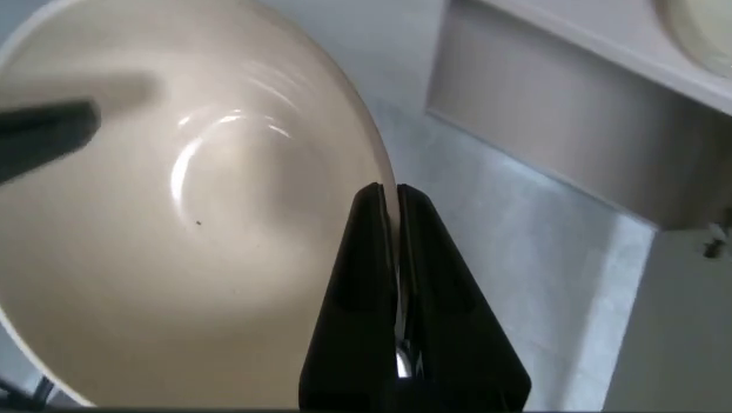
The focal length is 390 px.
Is the surface at column 519, row 114 further away from the camera than the surface at column 53, row 225? Reply YES or NO.
Answer:
YES.
Give me the depth of the surface at column 172, row 107.
Answer:
16.4 centimetres.
how far the surface at column 519, row 114 from the surface at column 102, row 379
Answer:
57.0 centimetres.
